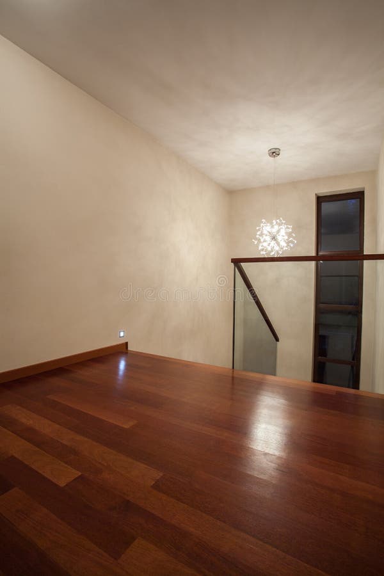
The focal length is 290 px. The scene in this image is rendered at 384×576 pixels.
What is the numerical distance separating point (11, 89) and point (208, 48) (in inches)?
55.9

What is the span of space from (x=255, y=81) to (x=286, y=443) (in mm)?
2654

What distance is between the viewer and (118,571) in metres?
0.75

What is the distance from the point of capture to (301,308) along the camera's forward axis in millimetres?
3547

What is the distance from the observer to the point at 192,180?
4168mm

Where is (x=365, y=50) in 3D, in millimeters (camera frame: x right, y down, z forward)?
(1232, -1688, 2043)

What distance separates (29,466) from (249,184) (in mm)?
4840

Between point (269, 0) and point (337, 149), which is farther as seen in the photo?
point (337, 149)

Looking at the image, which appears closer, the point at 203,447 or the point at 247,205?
the point at 203,447

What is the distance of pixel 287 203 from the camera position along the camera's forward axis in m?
4.88

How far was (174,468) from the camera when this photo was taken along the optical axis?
1.15m

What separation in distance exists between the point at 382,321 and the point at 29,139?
12.0 ft

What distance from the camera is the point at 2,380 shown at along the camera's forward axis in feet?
6.57

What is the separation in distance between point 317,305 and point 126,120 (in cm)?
298

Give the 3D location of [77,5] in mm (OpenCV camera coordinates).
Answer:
(-690, -1706, 1732)

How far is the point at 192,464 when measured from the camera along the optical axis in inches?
46.3

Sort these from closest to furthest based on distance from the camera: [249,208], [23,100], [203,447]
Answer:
[203,447]
[23,100]
[249,208]

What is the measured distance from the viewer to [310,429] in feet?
4.74

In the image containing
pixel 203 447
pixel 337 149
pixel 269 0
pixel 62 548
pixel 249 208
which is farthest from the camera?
pixel 249 208

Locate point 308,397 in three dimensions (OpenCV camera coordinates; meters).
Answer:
(0.74, 0.70, 1.82)

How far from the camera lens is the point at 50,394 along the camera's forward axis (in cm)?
187

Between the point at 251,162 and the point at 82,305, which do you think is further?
the point at 251,162

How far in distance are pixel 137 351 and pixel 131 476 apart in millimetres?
2070
